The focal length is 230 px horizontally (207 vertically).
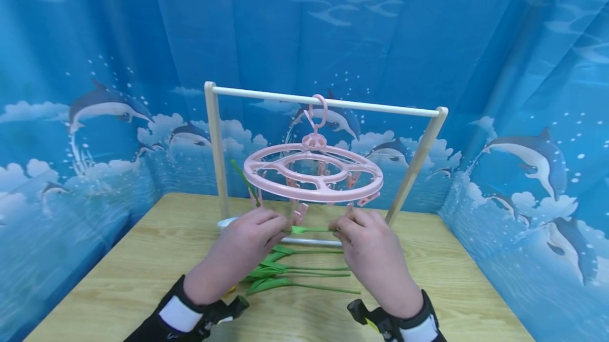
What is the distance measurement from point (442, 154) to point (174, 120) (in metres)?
0.77

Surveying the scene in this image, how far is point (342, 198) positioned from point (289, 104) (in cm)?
34.0

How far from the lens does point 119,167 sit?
1.948 ft

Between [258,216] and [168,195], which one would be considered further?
[168,195]

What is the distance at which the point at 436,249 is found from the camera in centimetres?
69.6

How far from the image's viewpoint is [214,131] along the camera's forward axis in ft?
1.46

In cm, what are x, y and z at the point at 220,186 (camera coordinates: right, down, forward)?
(-19.5, 4.0, 52.1)

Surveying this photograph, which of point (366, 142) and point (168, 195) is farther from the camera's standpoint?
point (168, 195)

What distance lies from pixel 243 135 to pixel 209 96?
0.25 metres

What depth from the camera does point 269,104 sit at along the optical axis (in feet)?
1.93

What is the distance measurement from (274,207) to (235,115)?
1.193ft

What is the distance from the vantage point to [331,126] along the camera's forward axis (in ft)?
2.04

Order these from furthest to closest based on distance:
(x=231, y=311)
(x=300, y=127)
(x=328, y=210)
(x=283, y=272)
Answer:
(x=328, y=210)
(x=300, y=127)
(x=283, y=272)
(x=231, y=311)

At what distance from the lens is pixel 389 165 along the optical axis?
691 mm

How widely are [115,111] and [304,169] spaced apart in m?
0.50

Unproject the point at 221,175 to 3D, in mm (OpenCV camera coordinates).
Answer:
(-188, 11, 504)

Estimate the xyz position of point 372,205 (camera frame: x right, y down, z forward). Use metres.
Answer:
(0.240, 0.138, 0.809)

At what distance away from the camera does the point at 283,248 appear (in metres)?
0.61

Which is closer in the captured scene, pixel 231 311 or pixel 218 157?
pixel 231 311

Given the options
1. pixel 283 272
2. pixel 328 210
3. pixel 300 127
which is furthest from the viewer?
pixel 328 210

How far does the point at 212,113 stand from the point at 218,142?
0.217ft

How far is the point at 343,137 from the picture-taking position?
645 mm

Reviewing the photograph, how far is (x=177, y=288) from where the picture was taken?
307 mm
